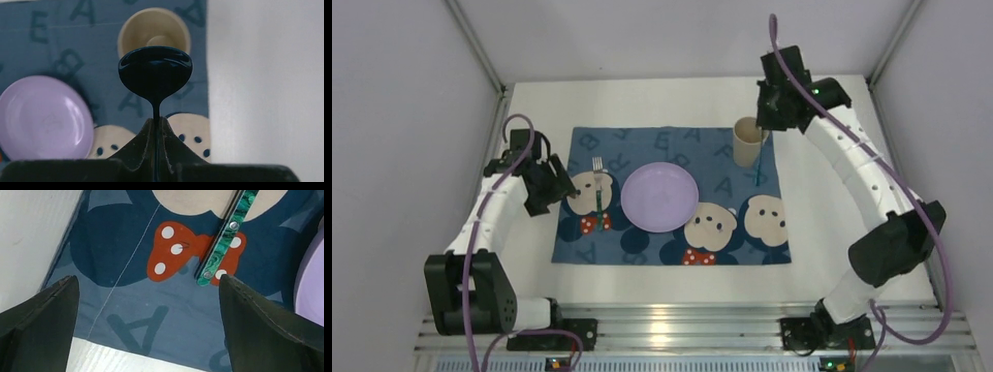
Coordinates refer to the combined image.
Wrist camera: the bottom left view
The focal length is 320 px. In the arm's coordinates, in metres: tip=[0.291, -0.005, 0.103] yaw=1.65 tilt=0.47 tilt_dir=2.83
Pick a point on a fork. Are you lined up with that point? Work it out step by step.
Fork: at (250, 198)
Spot straight below the gripper: (125, 217)
Gap right in the picture ≈ 0.089 m
Gap up in the picture ≈ 0.011 m
Picture right, in the arm's axes = (cos(yaw), sin(yaw)) = (cos(1.65), sin(1.65)) = (-0.079, 0.997)
Picture up, in the arm's axes = (-sin(yaw), cos(yaw)) = (-0.997, -0.079)
Move = gap right * picture right + gap up * picture up = 0.089 * (-0.079, 0.997) + 0.011 * (-0.997, -0.079) = (-0.018, 0.088) m
Goal = tip + move = (0.291, -0.005) + (-0.018, 0.088) = (0.273, 0.083) m
Distance to move = sqrt((-0.018)^2 + 0.088^2) = 0.090 m
Lined up (within 0.02 m)? 0.090 >= 0.02, so no
